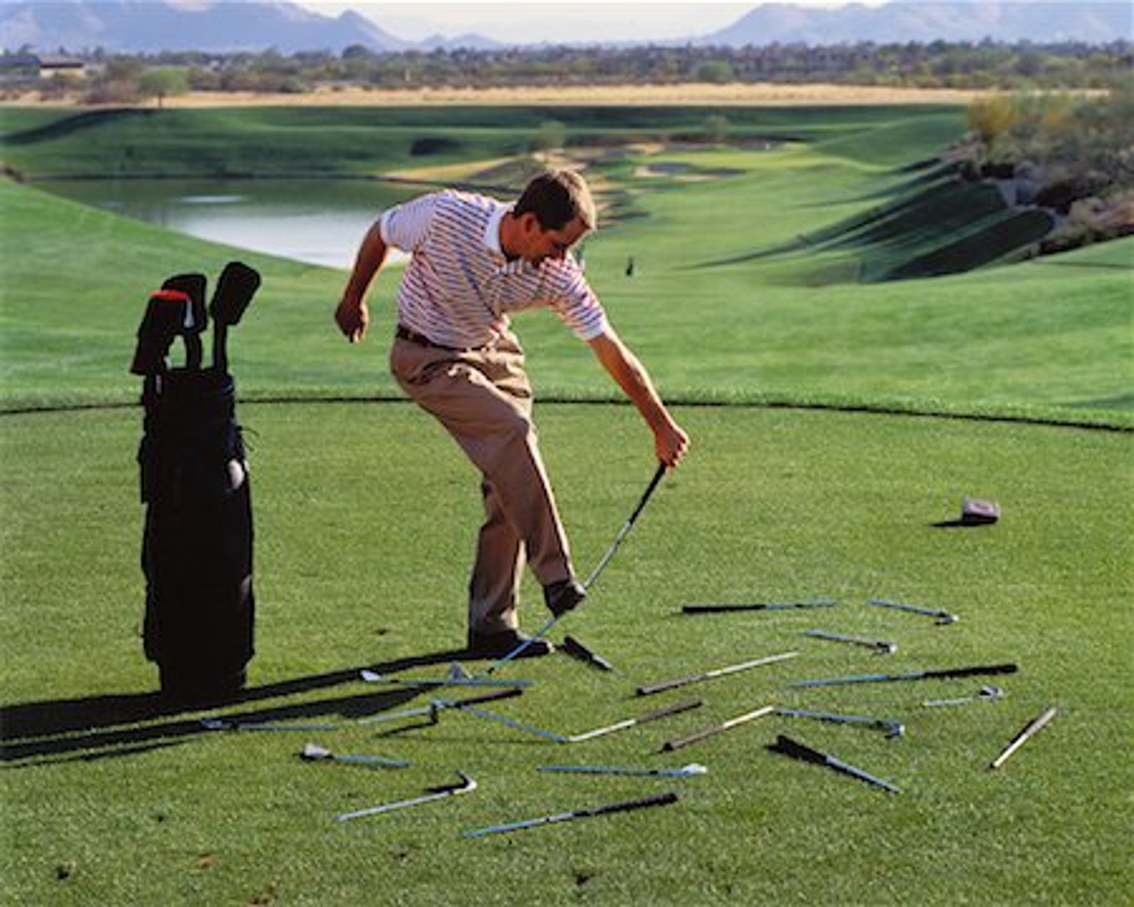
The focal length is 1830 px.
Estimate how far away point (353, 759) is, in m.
5.305
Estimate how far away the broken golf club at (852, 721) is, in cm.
559.8
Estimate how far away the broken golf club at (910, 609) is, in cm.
680.5
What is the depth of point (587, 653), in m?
6.320
